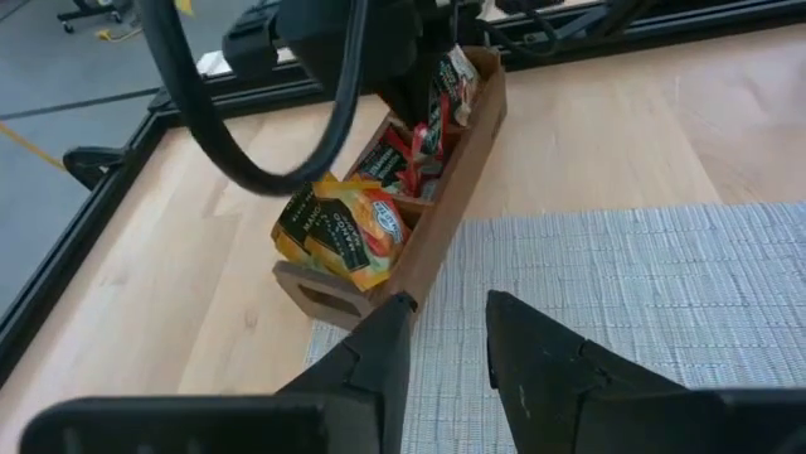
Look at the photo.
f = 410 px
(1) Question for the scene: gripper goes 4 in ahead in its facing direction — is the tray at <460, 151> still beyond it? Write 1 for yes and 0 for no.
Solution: 1
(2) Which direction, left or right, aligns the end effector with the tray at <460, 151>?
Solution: right
